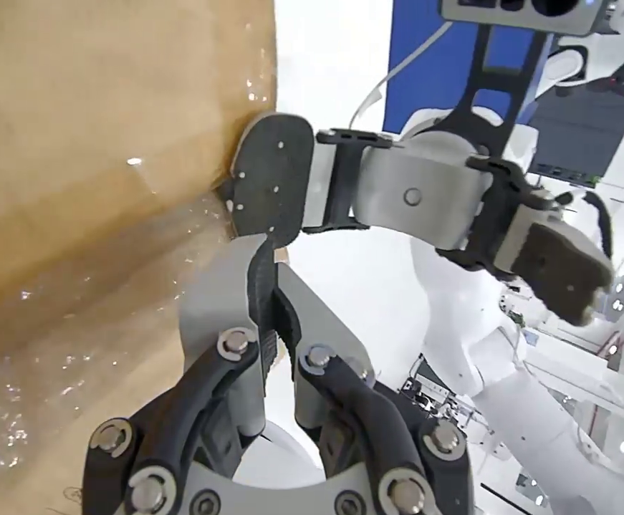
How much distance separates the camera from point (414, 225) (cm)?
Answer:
The depth is 17.3 centimeters.
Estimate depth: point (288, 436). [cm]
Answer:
Around 53.2 centimeters.
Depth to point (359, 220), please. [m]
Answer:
About 0.183 meters from the camera.
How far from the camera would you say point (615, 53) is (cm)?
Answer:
Roughly 169.0 centimeters.
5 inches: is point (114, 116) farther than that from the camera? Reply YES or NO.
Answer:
NO
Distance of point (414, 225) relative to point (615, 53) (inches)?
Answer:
Estimated: 90.3 inches.
